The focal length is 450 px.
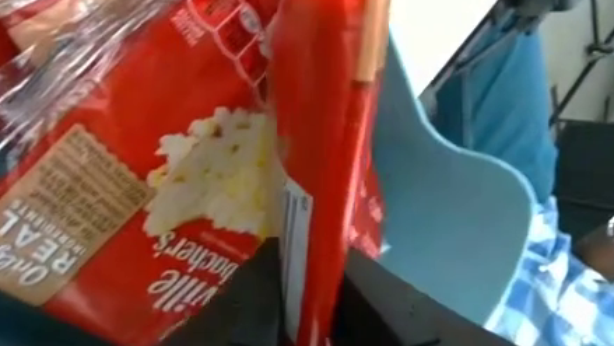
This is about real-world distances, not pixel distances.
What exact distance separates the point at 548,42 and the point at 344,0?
2409 millimetres

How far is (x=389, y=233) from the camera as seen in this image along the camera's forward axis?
23.7cm

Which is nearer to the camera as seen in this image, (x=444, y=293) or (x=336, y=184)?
(x=336, y=184)

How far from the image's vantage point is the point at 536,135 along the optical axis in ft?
2.424

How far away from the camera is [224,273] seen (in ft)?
0.564

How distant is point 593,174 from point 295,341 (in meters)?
2.489

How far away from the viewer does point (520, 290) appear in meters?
0.712

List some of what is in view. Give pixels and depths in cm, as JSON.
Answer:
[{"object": "bag", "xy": [318, 133], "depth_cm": 7.7}]

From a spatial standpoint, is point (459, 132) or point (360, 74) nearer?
point (360, 74)

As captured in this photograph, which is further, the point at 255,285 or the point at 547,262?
the point at 547,262

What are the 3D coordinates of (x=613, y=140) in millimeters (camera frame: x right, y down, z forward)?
(1398, -147, 2234)

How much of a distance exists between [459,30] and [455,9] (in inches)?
0.70

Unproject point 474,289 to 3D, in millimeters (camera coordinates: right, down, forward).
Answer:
(75, 52, 212)

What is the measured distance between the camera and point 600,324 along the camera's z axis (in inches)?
28.51

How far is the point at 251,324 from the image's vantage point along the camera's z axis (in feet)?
0.206

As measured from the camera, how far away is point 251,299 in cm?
7.0

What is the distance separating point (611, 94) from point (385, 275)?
3156mm

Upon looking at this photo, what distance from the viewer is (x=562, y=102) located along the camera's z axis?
2395 millimetres
